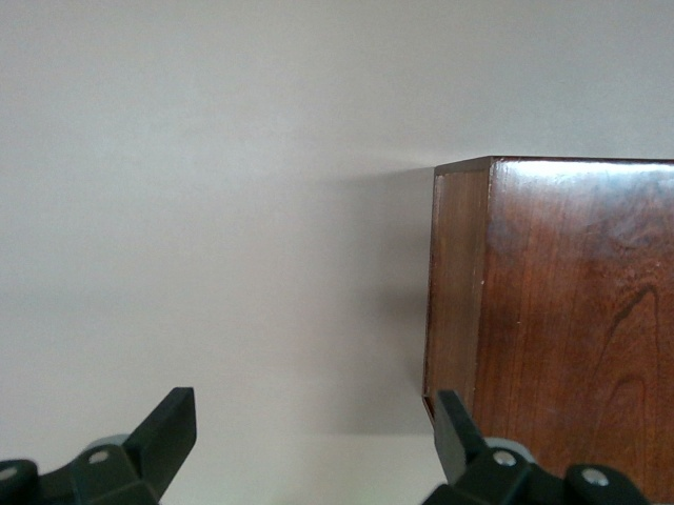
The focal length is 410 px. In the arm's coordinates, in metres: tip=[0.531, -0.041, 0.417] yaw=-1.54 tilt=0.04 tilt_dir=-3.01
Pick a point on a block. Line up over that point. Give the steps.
Block: pixel (551, 328)
Going straight down, the gripper lands at: (332, 261)
Gap right in the picture ≈ 0.209 m
Gap up in the picture ≈ -0.037 m
Picture right, in the arm's axes = (cos(yaw), sin(yaw)) = (cos(-1.54), sin(-1.54)) = (0.031, -1.000)
Picture up, in the arm's axes = (-sin(yaw), cos(yaw)) = (1.000, 0.031)
Move = gap right × picture right + gap up × picture up = 0.209 × (0.031, -1.000) + (-0.037) × (1.000, 0.031) = (-0.031, -0.210) m
New position = tip + move = (0.531, -0.041) + (-0.031, -0.210) = (0.500, -0.251) m
Distance to move = √((-0.031)² + (-0.210)²) = 0.212 m
Already lined up (within 0.02 m)? 0.212 ≥ 0.02, so no
